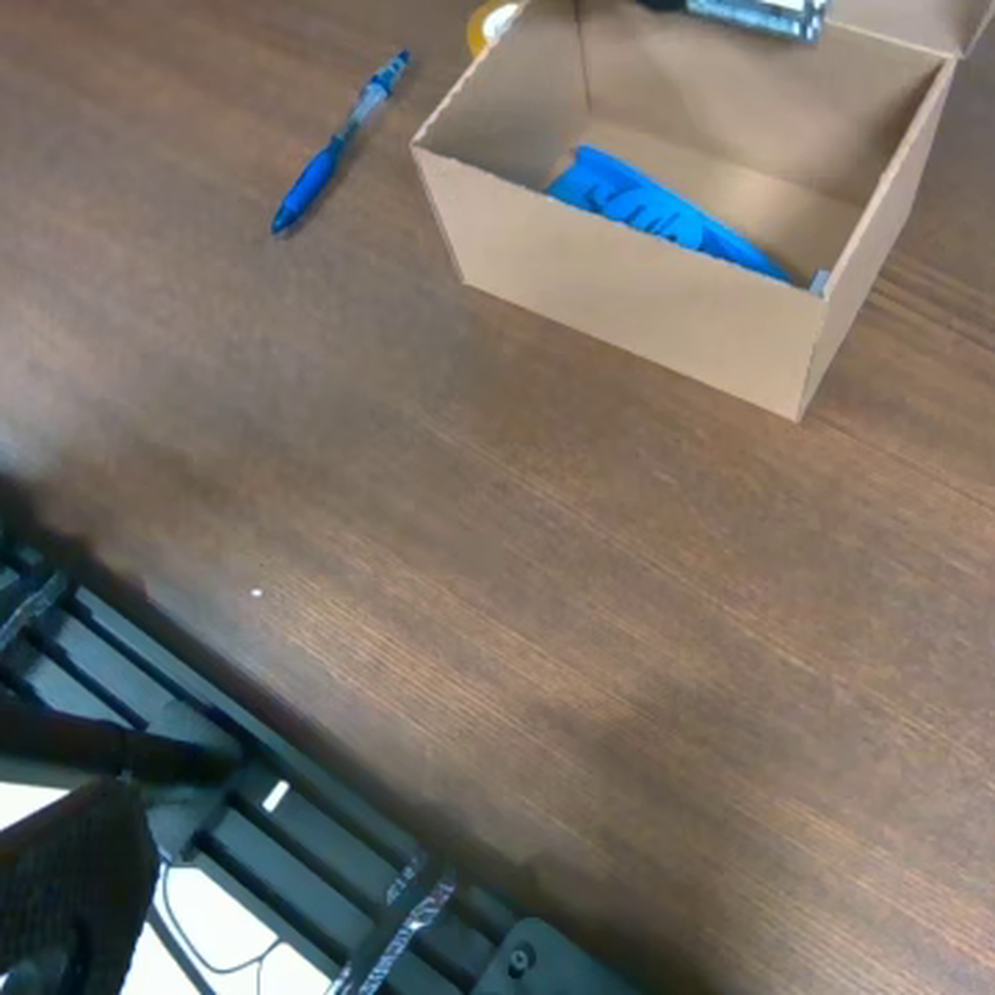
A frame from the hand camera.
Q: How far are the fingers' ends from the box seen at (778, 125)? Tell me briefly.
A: Something like 17.1 inches.
